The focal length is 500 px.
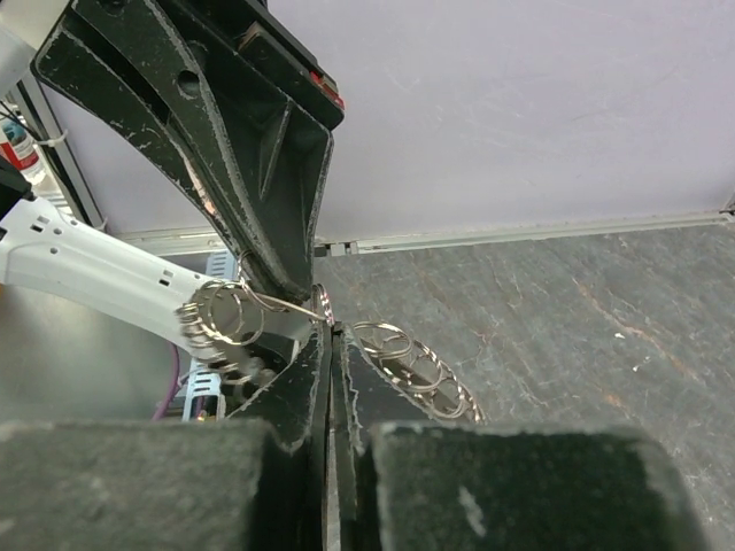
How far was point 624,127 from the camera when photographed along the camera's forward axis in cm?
71.6

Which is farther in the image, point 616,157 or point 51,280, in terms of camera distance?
point 616,157

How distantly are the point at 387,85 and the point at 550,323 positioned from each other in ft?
1.178

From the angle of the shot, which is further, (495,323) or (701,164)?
(701,164)

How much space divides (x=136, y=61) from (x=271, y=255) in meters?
0.078

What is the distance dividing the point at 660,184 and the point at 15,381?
3.071ft

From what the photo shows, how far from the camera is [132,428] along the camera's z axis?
1.30 inches

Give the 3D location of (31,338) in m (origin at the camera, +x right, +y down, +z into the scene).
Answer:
(-0.421, 0.078, 0.594)

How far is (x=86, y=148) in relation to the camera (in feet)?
2.080

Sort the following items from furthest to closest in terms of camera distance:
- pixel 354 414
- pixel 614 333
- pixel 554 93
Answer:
pixel 554 93
pixel 614 333
pixel 354 414

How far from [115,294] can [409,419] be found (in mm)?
373

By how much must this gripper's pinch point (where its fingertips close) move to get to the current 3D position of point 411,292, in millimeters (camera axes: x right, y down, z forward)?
(67, 5, 509)

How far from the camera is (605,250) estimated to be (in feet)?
2.354

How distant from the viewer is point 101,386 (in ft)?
1.789

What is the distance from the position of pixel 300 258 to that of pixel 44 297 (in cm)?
62.4

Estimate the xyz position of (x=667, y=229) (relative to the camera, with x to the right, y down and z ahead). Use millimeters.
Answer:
(439, -68, 750)

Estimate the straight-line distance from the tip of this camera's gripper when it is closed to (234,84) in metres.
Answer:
0.104

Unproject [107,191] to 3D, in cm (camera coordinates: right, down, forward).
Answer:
(-37.0, -12.0, 68.2)

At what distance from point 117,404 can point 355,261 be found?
0.350m

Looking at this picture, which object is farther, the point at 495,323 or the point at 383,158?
the point at 383,158

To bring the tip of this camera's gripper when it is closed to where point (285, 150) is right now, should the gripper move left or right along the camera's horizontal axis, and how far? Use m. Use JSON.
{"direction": "left", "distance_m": 0.022}

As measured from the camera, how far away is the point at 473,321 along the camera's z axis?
2.043 feet

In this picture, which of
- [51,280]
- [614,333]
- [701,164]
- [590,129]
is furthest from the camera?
[701,164]

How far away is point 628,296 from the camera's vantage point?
2.142 feet

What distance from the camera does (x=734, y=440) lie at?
1.689ft

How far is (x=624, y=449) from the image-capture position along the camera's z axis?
3.4cm

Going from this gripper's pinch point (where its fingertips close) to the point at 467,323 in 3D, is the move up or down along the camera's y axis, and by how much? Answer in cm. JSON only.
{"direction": "down", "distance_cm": 4.2}
